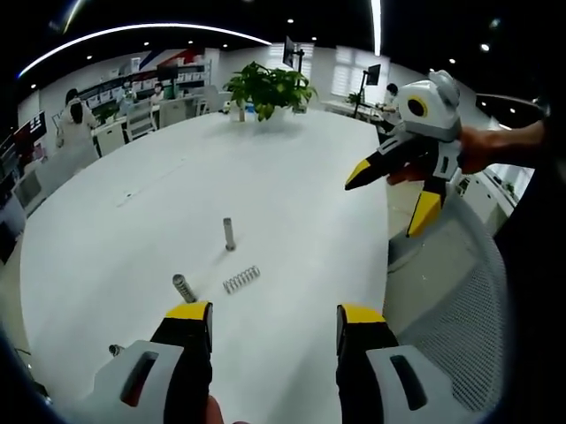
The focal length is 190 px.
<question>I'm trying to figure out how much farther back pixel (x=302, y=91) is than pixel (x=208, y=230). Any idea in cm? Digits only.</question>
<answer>33.1</answer>
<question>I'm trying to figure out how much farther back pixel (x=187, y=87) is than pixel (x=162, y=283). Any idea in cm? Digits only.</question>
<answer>392.2</answer>
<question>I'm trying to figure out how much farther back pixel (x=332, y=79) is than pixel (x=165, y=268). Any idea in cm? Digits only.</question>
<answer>377.1</answer>
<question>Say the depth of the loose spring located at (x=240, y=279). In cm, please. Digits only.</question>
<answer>24.5</answer>
